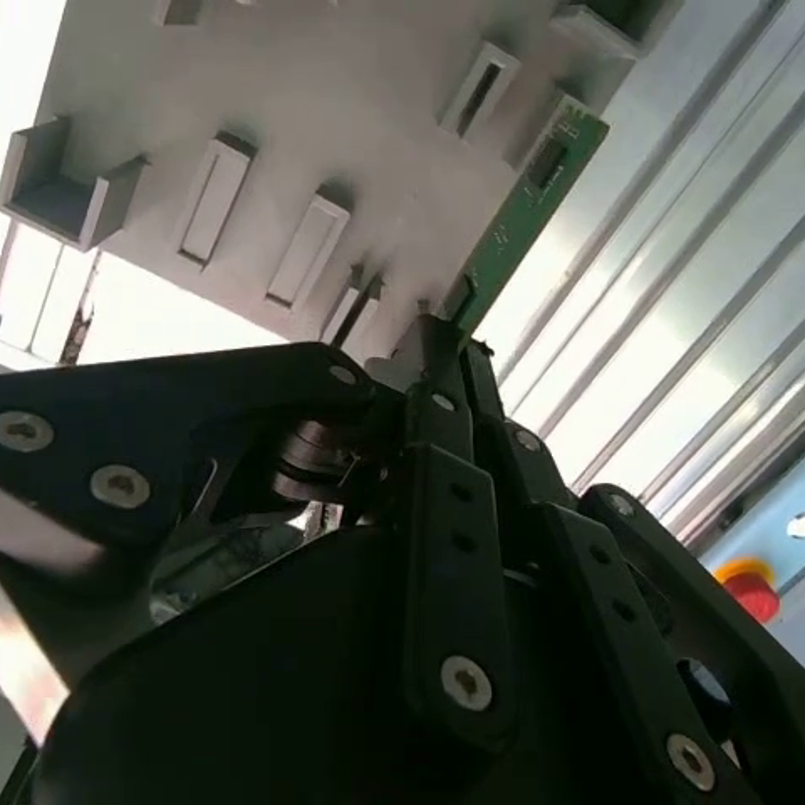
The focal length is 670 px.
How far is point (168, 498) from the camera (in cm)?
7.6
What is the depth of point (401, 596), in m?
0.075
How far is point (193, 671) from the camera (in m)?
0.062
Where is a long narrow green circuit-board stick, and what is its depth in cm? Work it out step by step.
Pixel: (574, 135)
Edges: (461, 328), (586, 110)
Span in pixels = sqrt((586 - 461)^2 + (328 - 110)^2) = 251 px
Actual span ≈ 6.0 cm
Depth = focal length * actual span / span in pixels = 670 * 6.0 / 251 = 16.0 cm
